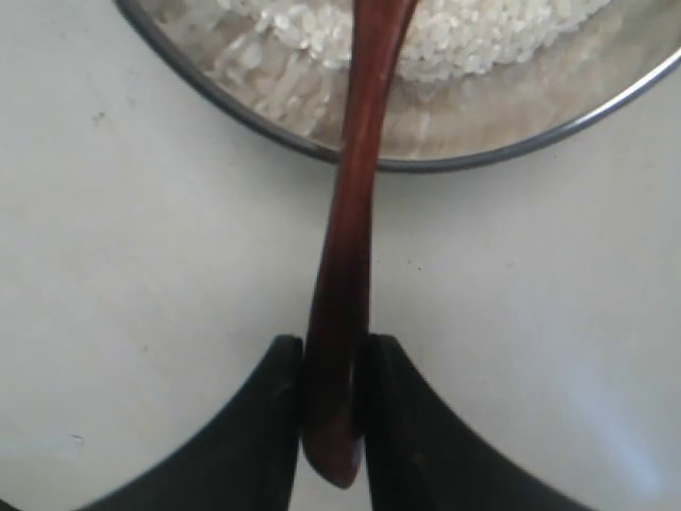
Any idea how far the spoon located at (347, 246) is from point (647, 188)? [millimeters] 191 millimeters
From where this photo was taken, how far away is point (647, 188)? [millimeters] 233 millimeters
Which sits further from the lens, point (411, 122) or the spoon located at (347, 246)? point (411, 122)
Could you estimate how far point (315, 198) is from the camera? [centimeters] 19.6 centimeters
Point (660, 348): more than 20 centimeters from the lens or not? yes
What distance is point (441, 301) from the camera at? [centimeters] 25.0 centimeters
